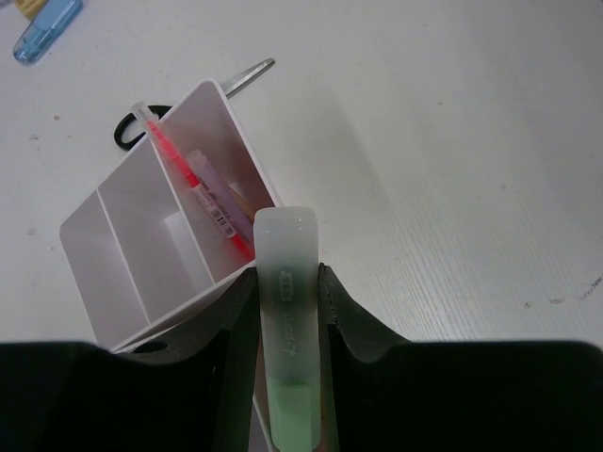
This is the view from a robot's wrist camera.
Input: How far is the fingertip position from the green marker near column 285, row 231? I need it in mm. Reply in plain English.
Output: Right now, the green marker near column 285, row 231 is 23 millimeters from the gripper tips.
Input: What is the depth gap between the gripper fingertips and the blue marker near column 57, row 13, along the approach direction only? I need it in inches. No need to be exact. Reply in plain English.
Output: The forward offset of the blue marker near column 57, row 13 from the gripper's fingertips along the gripper's axis is 12 inches.
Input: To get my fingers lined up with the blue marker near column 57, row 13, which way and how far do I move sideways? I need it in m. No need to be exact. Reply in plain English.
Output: The side-to-side move that centers the gripper on the blue marker near column 57, row 13 is 0.23 meters left.
